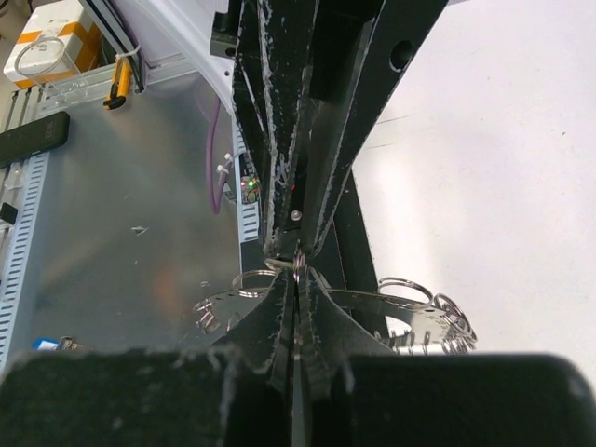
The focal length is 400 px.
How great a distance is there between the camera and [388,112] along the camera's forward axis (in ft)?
1.910

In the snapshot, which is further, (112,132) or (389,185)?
(112,132)

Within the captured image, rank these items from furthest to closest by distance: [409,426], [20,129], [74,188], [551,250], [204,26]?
[20,129] > [74,188] > [551,250] > [204,26] > [409,426]

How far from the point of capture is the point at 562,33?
584 mm

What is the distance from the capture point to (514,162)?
50.5 cm

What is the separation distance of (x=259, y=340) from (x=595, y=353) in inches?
17.60

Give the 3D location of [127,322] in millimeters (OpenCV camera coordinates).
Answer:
(-221, 128, 518)

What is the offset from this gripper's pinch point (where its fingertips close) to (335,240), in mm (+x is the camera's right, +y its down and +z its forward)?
(48, 3, 360)

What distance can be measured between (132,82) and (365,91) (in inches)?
27.70

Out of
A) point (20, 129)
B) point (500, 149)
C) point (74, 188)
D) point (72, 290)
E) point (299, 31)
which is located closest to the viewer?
point (299, 31)

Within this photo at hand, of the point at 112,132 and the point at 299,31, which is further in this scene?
the point at 112,132

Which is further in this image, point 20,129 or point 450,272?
point 20,129

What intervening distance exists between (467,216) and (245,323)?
451 mm

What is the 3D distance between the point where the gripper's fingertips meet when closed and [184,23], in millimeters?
356

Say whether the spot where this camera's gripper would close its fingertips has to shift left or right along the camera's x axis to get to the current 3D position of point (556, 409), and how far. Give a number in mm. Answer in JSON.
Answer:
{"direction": "right", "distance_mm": 20}

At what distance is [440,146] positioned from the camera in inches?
21.19

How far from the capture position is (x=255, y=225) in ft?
1.777

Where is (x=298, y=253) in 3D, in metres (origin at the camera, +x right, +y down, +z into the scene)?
(0.000, 0.012, 0.163)

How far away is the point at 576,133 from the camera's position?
0.506 metres

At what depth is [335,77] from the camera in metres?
0.143

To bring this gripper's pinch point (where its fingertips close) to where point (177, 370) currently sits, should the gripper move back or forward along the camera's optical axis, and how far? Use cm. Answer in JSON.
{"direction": "back", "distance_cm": 11.7}

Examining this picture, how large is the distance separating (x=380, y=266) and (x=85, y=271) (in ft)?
1.343

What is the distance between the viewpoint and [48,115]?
742mm

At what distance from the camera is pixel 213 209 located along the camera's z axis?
1.861ft

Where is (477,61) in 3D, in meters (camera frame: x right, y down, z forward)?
(0.265, -0.239, 0.591)

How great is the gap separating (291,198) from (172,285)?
0.416 m

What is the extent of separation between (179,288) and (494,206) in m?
0.409
